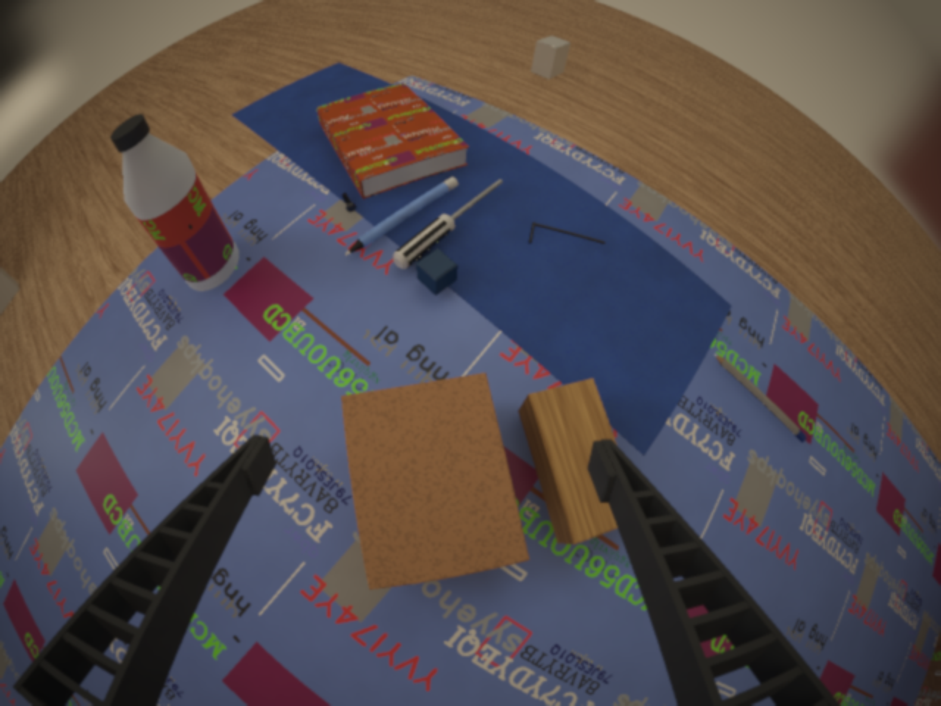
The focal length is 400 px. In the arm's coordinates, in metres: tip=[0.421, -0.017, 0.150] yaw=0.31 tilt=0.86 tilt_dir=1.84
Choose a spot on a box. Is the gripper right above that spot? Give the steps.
Box: pixel (431, 483)
Spot straight below the gripper: (433, 492)
Gap right in the image ≈ -0.002 m
Gap up in the image ≈ 0.005 m
Image right, in the arm's axes = (cos(yaw), sin(yaw)) = (cos(0.31), sin(0.31)) = (0.952, 0.305)
Image up, in the arm's axes = (-sin(yaw), cos(yaw)) = (-0.305, 0.952)
Move = gap right × image right + gap up × image up = -0.002 × (0.952, 0.305) + 0.005 × (-0.305, 0.952) = (-0.003, 0.004) m
Target = tip + move = (0.421, -0.017) + (-0.003, 0.004) = (0.418, -0.013) m
Length of the move = √((-0.003)² + 0.004²) = 0.005 m
Lined up (within 0.02 m)? 0.005 < 0.02, so yes
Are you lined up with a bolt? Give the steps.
Bolt: pixel (349, 203)
Spot straight below the gripper: (433, 492)
Gap right in the image ≈ -0.095 m
Gap up in the image ≈ 0.268 m
Image right, in the arm's axes = (cos(yaw), sin(yaw)) = (cos(0.31), sin(0.31)) = (0.952, 0.305)
Image up, in the arm's axes = (-sin(yaw), cos(yaw)) = (-0.305, 0.952)
Move = gap right × image right + gap up × image up = -0.095 × (0.952, 0.305) + 0.268 × (-0.305, 0.952) = (-0.172, 0.226) m
Target = tip + move = (0.421, -0.017) + (-0.172, 0.226) = (0.249, 0.209) m
Length of the move = √((-0.172)² + 0.226²) = 0.284 m
Lined up (within 0.02 m)? 0.284 ≥ 0.02, so no
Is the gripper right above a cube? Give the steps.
Cube: pixel (437, 271)
Spot straight below the gripper: (433, 492)
Gap right in the image ≈ -0.003 m
Gap up in the image ≈ 0.173 m
Image right, in the arm's axes = (cos(yaw), sin(yaw)) = (cos(0.31), sin(0.31)) = (0.952, 0.305)
Image up, in the arm's axes = (-sin(yaw), cos(yaw)) = (-0.305, 0.952)
Move = gap right × image right + gap up × image up = -0.003 × (0.952, 0.305) + 0.173 × (-0.305, 0.952) = (-0.056, 0.164) m
Target = tip + move = (0.421, -0.017) + (-0.056, 0.164) = (0.365, 0.147) m
Length of the move = √((-0.056)² + 0.164²) = 0.173 m
Lined up (within 0.02 m)? 0.173 ≥ 0.02, so no
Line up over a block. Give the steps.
Block: pixel (565, 456)
Spot straight below the gripper: (433, 492)
Gap right in the image ≈ 0.082 m
Gap up in the image ≈ 0.024 m
Image right, in the arm's axes = (cos(yaw), sin(yaw)) = (cos(0.31), sin(0.31)) = (0.952, 0.305)
Image up, in the arm's axes = (-sin(yaw), cos(yaw)) = (-0.305, 0.952)
Move = gap right × image right + gap up × image up = 0.082 × (0.952, 0.305) + 0.024 × (-0.305, 0.952) = (0.071, 0.048) m
Target = tip + move = (0.421, -0.017) + (0.071, 0.048) = (0.492, 0.031) m
Length of the move = √(0.071² + 0.048²) = 0.086 m
Lined up before the move (within 0.02 m)? 0.086 ≥ 0.02, so no
